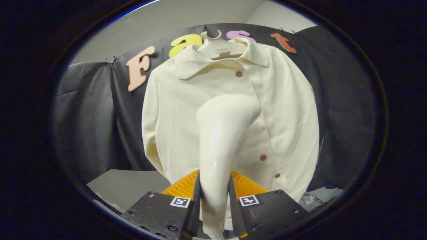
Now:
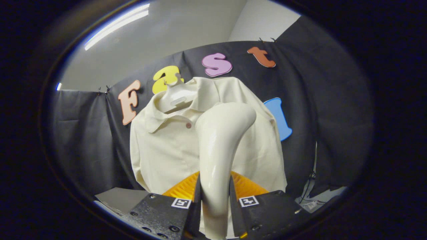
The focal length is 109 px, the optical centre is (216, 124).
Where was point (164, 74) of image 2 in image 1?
[184, 40]
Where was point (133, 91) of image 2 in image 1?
[146, 56]
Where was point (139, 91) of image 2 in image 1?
[153, 55]
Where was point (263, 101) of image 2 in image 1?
hidden
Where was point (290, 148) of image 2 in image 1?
hidden
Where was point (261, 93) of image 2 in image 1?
hidden
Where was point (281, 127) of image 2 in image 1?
hidden
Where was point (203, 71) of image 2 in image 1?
hidden
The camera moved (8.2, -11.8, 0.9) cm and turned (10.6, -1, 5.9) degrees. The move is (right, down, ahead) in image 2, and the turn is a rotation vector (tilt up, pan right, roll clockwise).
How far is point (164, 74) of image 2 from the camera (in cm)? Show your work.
In image 1: (184, 40)
Lens distortion: too large to triangulate
Estimated depth ~ 60.7 cm
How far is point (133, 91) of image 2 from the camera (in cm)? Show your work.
In image 1: (146, 56)
Lens distortion: too large to triangulate
Estimated depth ~ 59.3 cm
